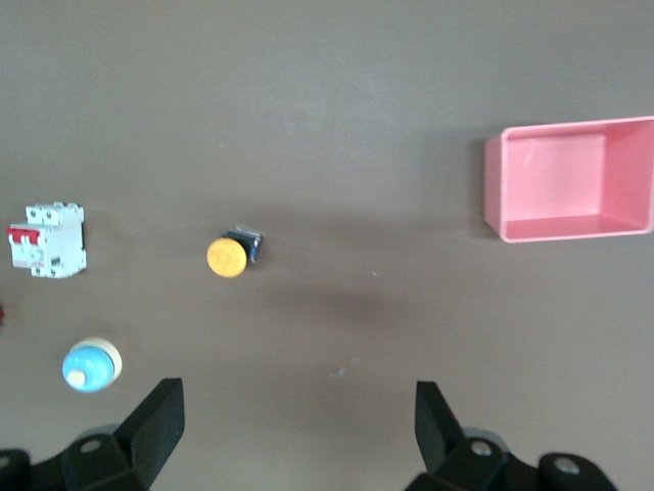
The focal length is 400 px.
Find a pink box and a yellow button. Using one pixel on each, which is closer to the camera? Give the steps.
Pink box: at (566, 179), depth ≈ 43.4 cm
Yellow button: at (226, 255), depth ≈ 39.4 cm
Depths: 39.4 < 43.4
Closer to the camera: yellow button
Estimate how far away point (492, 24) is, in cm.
40.5
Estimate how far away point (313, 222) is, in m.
0.459
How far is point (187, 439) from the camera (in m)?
0.531
